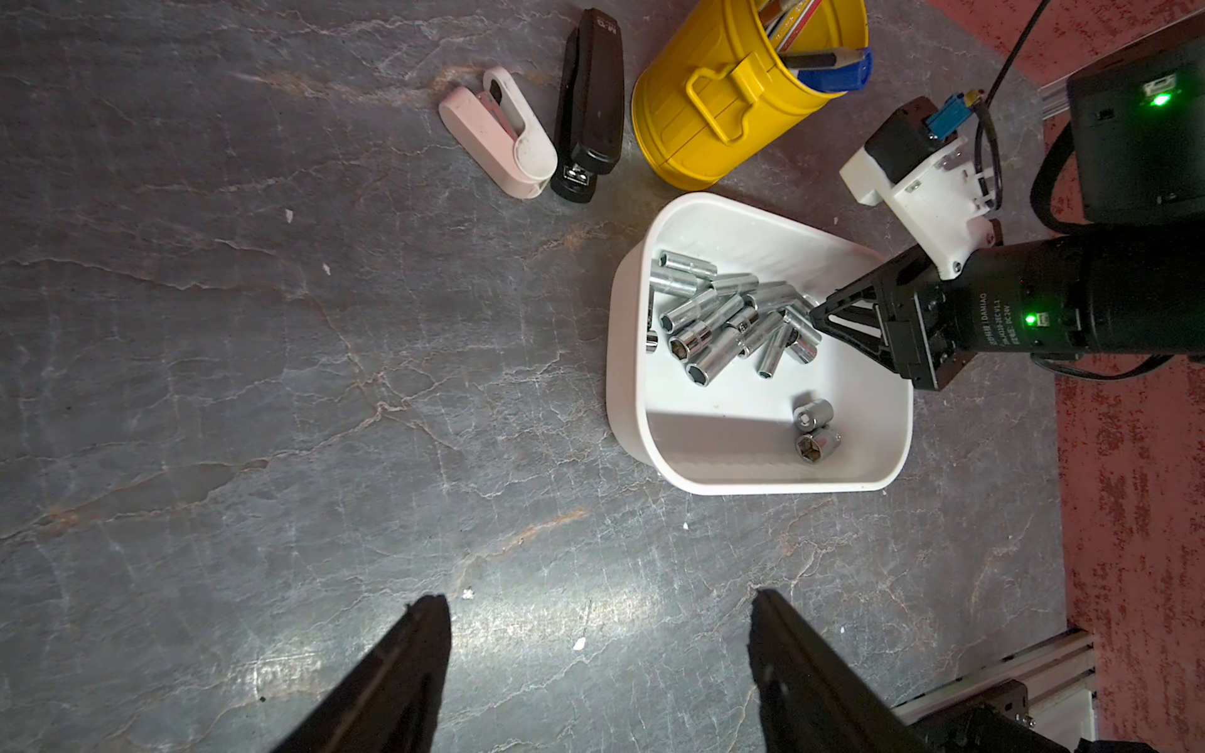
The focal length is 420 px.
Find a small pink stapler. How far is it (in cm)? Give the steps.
Position in the image: (491, 121)
Edges: (472, 157), (536, 118)
Size in the image = √((536 - 472)² + (157 - 118)²) = 75 px
Actual size ≈ 4.3 cm
Distance from the camera = focal length · actual size / size in the image = 420 · 4.3 / 75 = 24.1 cm
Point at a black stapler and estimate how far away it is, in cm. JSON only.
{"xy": [587, 139], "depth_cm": 24.2}
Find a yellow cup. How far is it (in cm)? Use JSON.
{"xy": [717, 98], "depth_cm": 24.6}
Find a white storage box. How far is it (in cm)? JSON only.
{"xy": [713, 435], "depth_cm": 31.7}
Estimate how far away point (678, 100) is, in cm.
26.6
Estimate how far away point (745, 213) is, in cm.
26.5
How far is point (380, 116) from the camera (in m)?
0.24
